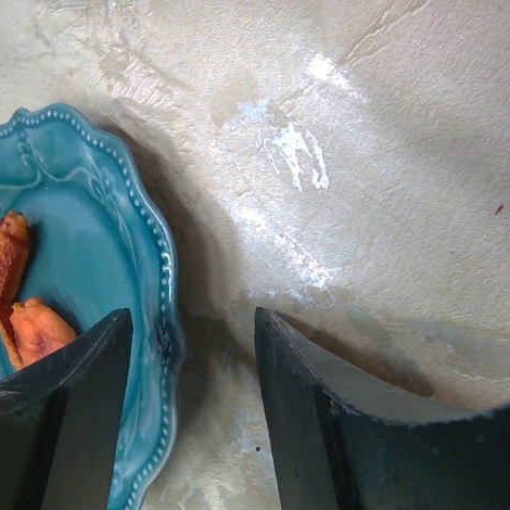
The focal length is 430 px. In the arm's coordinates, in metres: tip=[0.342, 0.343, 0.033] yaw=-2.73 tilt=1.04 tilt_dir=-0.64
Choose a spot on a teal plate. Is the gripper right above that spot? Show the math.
Teal plate: at (78, 217)
Spot straight below the gripper: (191, 318)
Gap right in the image ≈ -0.071 m
Gap up in the image ≈ 0.038 m
Image right, in the arm's axes = (cos(yaw), sin(yaw)) = (cos(-2.73), sin(-2.73)) = (-0.916, -0.400)
Image up, in the arm's axes = (-sin(yaw), cos(yaw)) = (0.400, -0.916)
Move = gap right * image right + gap up * image up = -0.071 * (-0.916, -0.400) + 0.038 * (0.400, -0.916) = (0.080, -0.006) m
New position = tip + move = (0.342, 0.343) + (0.080, -0.006) = (0.422, 0.337) m
Length of the move = sqrt(0.080^2 + (-0.006)^2) = 0.080 m
Lined up (within 0.02 m)? 0.080 >= 0.02, so no
